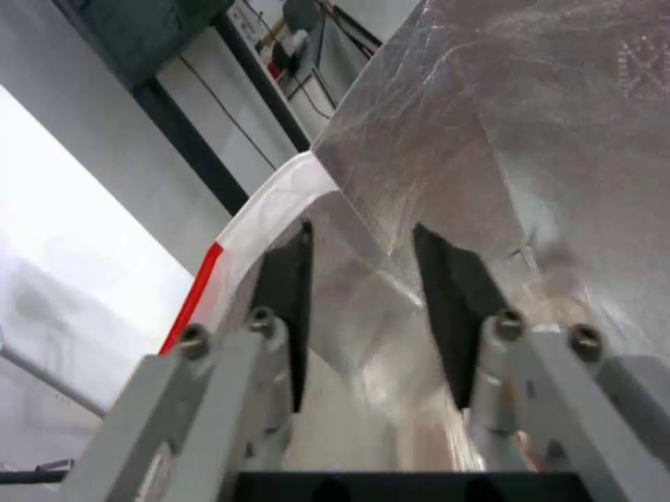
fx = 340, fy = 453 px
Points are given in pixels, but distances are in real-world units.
Q1. distance from the spot at pixel column 96, row 202 to the spot at pixel column 144, row 302? No need to be exact.
A1. 21 cm

Q2. Depth of the spot at pixel column 144, row 302 from the viewer? No need to be exact.
A2. 79 cm

Q3. What's the distance from my viewpoint to the spot at pixel column 195, row 194? No need to be exact.
A3. 83 cm

Q4. How much farther from the camera is the spot at pixel column 36, row 368 than the spot at pixel column 65, row 155? No need to be exact.
A4. 32 cm

Q5. depth of the spot at pixel column 38, row 242
No need to be exact.
A5. 71 cm

Q6. From the camera, how far is the spot at pixel column 96, row 202? No need to be exact.
A6. 65 cm

